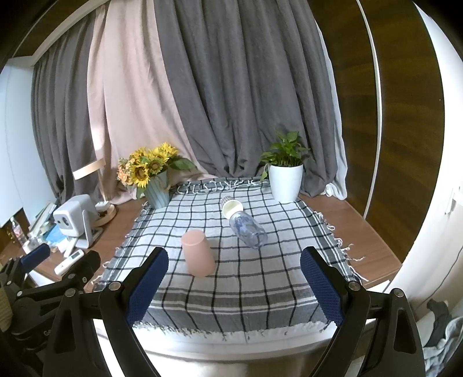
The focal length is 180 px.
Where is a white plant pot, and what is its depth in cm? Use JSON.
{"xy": [285, 179], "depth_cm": 63.1}
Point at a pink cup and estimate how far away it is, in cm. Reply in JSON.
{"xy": [196, 249], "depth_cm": 37.4}
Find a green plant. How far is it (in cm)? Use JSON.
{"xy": [286, 153], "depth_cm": 61.3}
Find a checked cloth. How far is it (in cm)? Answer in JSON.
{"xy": [256, 289], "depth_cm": 35.9}
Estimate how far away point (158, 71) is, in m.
0.604
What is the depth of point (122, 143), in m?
0.696
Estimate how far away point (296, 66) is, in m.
0.512
